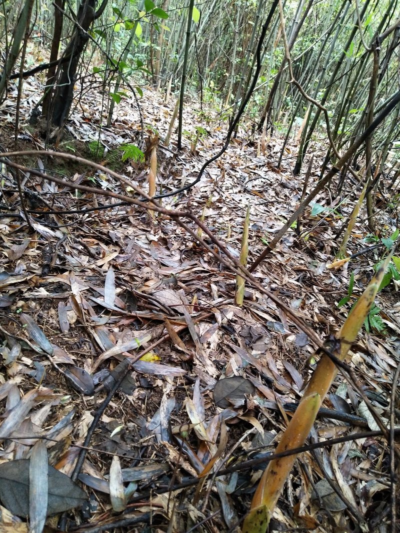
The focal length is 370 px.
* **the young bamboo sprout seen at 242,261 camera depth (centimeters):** 135
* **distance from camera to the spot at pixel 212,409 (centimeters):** 102
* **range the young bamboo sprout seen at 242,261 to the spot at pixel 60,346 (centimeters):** 67
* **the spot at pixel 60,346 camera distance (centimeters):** 106
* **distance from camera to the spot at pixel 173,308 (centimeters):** 126
